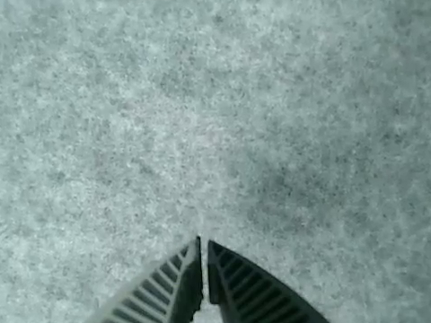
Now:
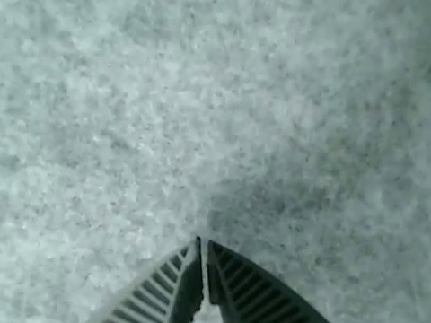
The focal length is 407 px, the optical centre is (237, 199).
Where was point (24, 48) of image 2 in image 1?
[80, 92]
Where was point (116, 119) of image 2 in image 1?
[145, 151]
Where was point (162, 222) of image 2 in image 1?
[174, 232]
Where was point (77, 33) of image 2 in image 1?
[123, 85]
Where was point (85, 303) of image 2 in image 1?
[105, 292]
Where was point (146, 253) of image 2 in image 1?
[158, 256]
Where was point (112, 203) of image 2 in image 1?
[135, 214]
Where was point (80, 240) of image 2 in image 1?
[107, 242]
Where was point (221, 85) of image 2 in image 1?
[229, 133]
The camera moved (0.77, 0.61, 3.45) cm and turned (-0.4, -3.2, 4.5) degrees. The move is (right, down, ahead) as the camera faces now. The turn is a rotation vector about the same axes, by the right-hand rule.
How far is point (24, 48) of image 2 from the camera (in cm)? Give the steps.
Match in image 1: (80, 92)
Lens distortion: small
Without the rotation = (80, 92) rotated by (0.4, 3.2, -4.5) degrees = (98, 103)
Disparity in x = 98 - 24 = 74 px
Pixels from centre = 98 - 237 = -139 px
Depth = (focal length * move right - pixels from centre * move ahead) / disparity = (407 * 0.77 - (-139) * 3.45) / 74 = (313.39 - (-479.55)) / 74 = 792.94 / 74 = 10.7 cm
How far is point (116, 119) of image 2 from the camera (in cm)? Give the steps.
Match in image 1: (145, 151)
Lens distortion: small
Without the rotation = (145, 151) rotated by (0.4, 3.2, -4.5) degrees = (165, 155)
Disparity in x = 165 - 116 = 49 px
Pixels from centre = 165 - 237 = -72 px
Depth = (focal length * move right - pixels from centre * move ahead) / disparity = (407 * 0.77 - (-72) * 3.45) / 49 = (313.39 - (-248.4)) / 49 = 561.79 / 49 = 11.5 cm
